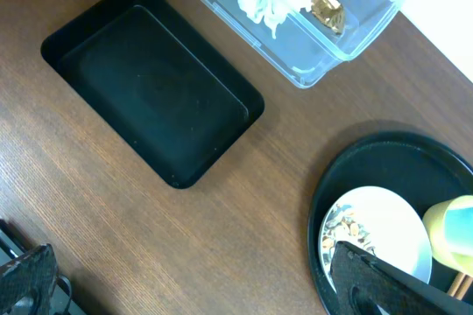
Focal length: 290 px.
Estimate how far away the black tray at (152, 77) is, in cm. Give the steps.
Physical size ≈ 19.0 cm
Edges: (108, 122), (197, 33)
Size in pixels = √((197 − 108)² + (122 − 33)²) = 126 px
Depth = focal length × physical size / size in pixels = 290 × 19.0 / 126 = 43.7 cm
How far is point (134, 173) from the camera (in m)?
0.390
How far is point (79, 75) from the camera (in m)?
0.401
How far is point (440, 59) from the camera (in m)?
0.537
